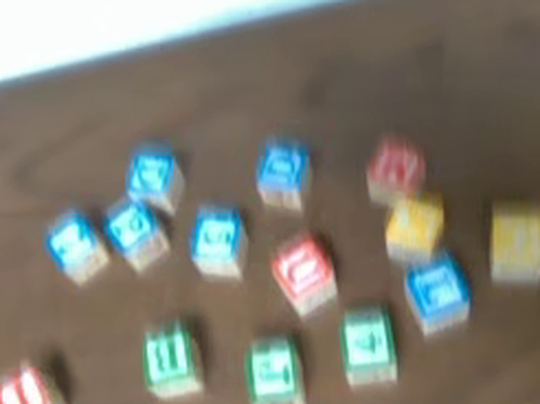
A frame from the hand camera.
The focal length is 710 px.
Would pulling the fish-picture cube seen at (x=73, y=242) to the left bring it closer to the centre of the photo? no
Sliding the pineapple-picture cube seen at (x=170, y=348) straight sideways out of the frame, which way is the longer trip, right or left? right
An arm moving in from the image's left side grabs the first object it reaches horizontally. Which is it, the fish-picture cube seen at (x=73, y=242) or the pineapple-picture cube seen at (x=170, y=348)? the fish-picture cube
